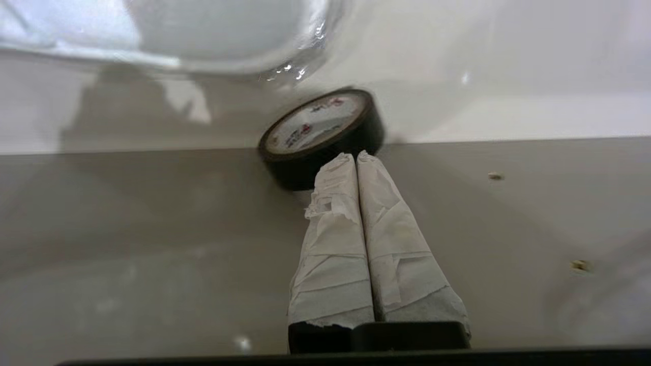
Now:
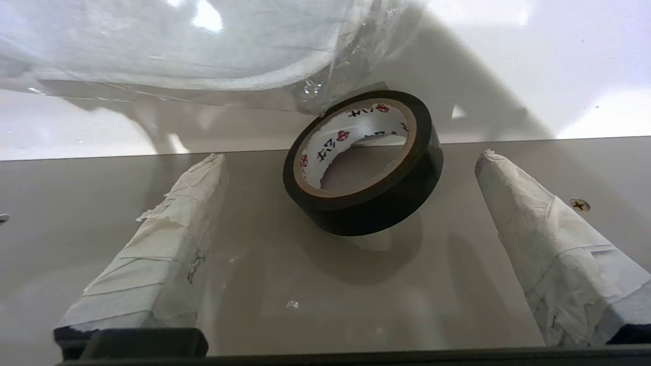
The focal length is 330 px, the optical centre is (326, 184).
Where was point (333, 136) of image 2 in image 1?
[299, 128]
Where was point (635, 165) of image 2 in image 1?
[536, 155]
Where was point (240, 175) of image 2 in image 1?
[211, 164]
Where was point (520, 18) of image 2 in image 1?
[438, 37]
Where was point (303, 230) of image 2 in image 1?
[270, 200]
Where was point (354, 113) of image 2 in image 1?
[314, 109]
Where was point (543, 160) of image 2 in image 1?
[469, 153]
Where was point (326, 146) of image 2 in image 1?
[292, 137]
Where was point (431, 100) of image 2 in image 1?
[378, 103]
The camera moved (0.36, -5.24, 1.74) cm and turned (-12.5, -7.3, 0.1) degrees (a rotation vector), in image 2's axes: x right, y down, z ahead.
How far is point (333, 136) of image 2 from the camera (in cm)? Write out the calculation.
Match in image 1: (299, 128)
Lens distortion: small
With the camera's turn undone = (299, 128) rotated by (12.5, 7.3, -0.1) degrees = (341, 50)
Parallax in y = 50 − 136 = -86 px
Pixels from centre = 50 − 184 = -134 px
Depth = (focal length × move down − pixels from centre × move ahead) ÷ parallax = (330 × (-5.24) − (-134) × 1.74) ÷ (-86) = (-1729.2 − (-233.16)) ÷ (-86) = -1496.04 ÷ (-86) = 17.4 cm
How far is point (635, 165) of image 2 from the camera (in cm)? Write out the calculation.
Match in image 1: (536, 155)
Lens distortion: small
With the camera's turn undone = (536, 155) rotated by (12.5, 7.3, -0.1) degrees = (613, 72)
Parallax in y = 72 − 165 = -93 px
Pixels from centre = 72 − 184 = -112 px
Depth = (focal length × move down − pixels from centre × move ahead) ÷ parallax = (330 × (-5.24) − (-112) × 1.74) ÷ (-93) = (-1729.2 − (-194.88)) ÷ (-93) = -1534.32 ÷ (-93) = 16.5 cm
